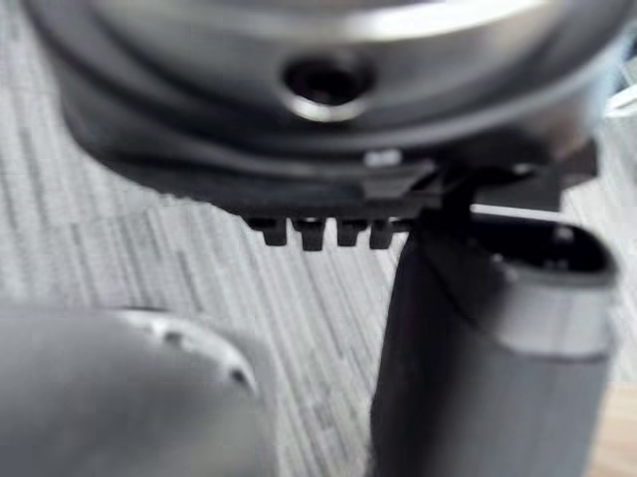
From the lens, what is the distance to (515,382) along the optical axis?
0.045 meters

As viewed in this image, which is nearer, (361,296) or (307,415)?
(307,415)

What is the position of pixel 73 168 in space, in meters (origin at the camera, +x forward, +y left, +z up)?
(0.489, 0.431, 0.152)

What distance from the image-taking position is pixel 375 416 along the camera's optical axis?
0.241 feet

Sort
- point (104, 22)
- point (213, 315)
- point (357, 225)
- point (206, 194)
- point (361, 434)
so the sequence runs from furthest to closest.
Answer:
point (361, 434)
point (213, 315)
point (357, 225)
point (206, 194)
point (104, 22)

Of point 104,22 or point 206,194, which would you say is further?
point 206,194

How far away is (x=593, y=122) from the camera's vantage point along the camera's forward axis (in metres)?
0.049

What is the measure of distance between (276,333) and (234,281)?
0.434ft

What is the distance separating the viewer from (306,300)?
638 millimetres

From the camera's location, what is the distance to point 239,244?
59.5cm

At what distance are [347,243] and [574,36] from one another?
9.1 cm

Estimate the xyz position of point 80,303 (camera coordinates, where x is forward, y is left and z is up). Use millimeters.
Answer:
(461, 392, -69)

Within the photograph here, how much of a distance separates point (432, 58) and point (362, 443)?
72.8 centimetres

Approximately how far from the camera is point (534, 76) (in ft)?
0.140

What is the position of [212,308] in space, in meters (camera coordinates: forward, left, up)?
(0.549, 0.221, -0.092)

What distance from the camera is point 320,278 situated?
66.7 centimetres

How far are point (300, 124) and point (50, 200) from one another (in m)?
0.614

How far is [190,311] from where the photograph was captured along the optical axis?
1.744 feet

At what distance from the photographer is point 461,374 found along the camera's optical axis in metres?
0.050

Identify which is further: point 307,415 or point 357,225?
point 307,415

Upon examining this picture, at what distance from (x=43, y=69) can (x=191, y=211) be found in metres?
0.336

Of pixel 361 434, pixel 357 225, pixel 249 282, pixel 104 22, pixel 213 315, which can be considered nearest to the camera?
pixel 104 22

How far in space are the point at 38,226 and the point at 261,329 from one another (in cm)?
39.1
